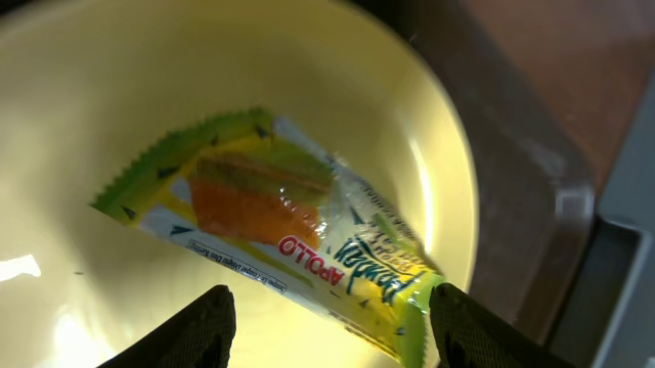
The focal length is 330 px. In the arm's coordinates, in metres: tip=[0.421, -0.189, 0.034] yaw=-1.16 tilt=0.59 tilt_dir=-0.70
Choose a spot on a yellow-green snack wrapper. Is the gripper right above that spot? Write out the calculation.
Yellow-green snack wrapper: at (298, 235)
Where the gripper would land: (290, 267)
Error right in the image: about 0.003 m
Error up in the image: about 0.010 m
Image right, in the arm's axes = (cos(yaw), sin(yaw)) = (cos(-1.16), sin(-1.16)) = (0.399, -0.917)
Image up, in the arm's axes = (-sin(yaw), cos(yaw)) = (0.917, 0.399)
Move = error right * image right + error up * image up = 0.003 * (0.399, -0.917) + 0.010 * (0.917, 0.399) = (0.010, 0.001) m
Goal = tip + move = (0.421, -0.189) + (0.010, 0.001) = (0.431, -0.188) m
Distance to move = sqrt(0.010^2 + 0.001^2) = 0.010 m
Lined up (within 0.02 m)? 0.010 < 0.02, so yes
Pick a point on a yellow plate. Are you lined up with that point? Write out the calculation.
Yellow plate: at (103, 102)
Where the gripper would land: (290, 267)
Error right in the image: about -0.050 m
Error up in the image: about 0.056 m
Image right, in the arm's axes = (cos(yaw), sin(yaw)) = (cos(-1.16), sin(-1.16)) = (0.399, -0.917)
Image up, in the arm's axes = (-sin(yaw), cos(yaw)) = (0.917, 0.399)
Move = error right * image right + error up * image up = -0.050 * (0.399, -0.917) + 0.056 * (0.917, 0.399) = (0.031, 0.068) m
Goal = tip + move = (0.421, -0.189) + (0.031, 0.068) = (0.452, -0.121) m
Distance to move = sqrt(0.031^2 + 0.068^2) = 0.075 m
Lined up (within 0.02 m)? 0.075 >= 0.02, so no
